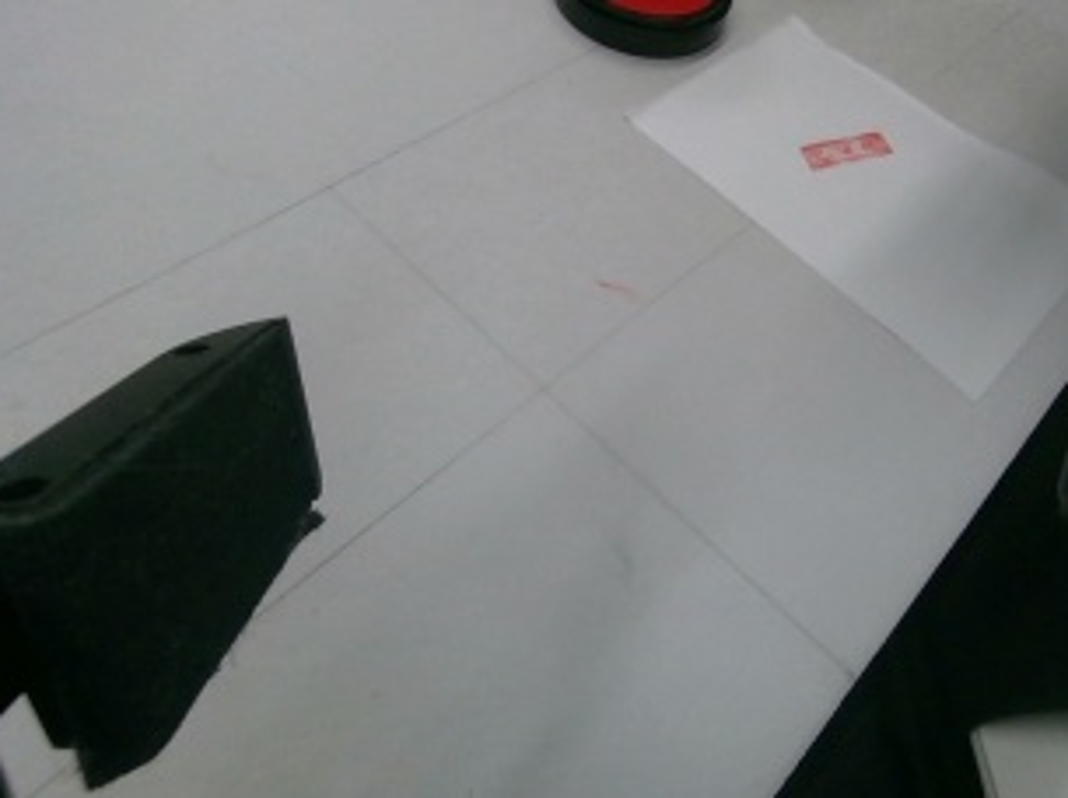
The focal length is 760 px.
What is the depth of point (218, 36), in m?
0.246
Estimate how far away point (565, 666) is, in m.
0.172
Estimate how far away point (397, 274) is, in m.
0.214
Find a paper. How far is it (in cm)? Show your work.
Position in the image: (933, 225)
Endpoints: (730, 57), (1046, 313)
Span in pixels = sqrt((1046 - 730)^2 + (313 - 57)^2) = 407 px
Real span ≈ 14.9 cm
Distance = focal length * real span / span in pixels = 760 * 14.9 / 407 = 27.8 cm
